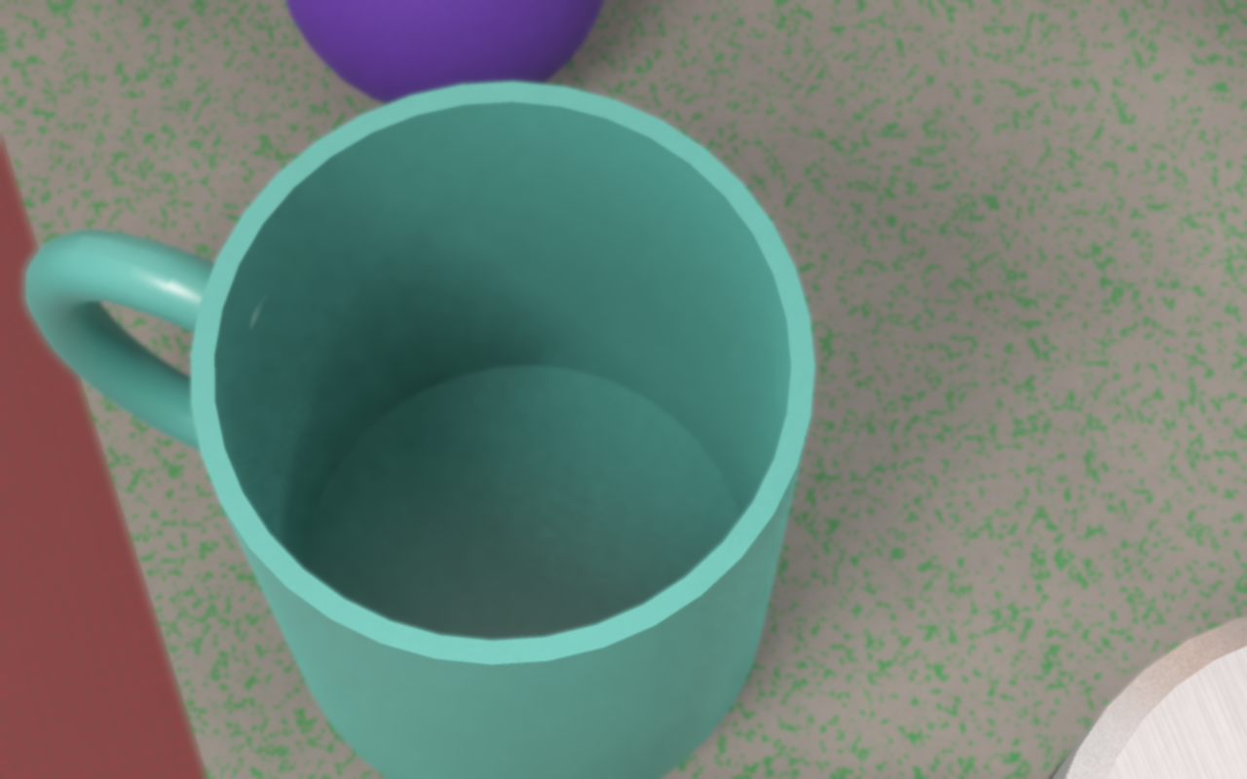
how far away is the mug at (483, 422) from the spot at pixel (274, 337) 7.3 cm.
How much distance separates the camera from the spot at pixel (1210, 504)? 41.2 cm.
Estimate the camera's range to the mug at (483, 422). 41.2 cm.
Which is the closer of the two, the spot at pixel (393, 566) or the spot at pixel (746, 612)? The spot at pixel (746, 612).
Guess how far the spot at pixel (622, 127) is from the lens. 32.5 cm.
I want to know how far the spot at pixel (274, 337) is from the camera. 34.5 cm.
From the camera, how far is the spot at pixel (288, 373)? 35.9 cm.
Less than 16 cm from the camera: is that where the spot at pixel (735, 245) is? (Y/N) N.
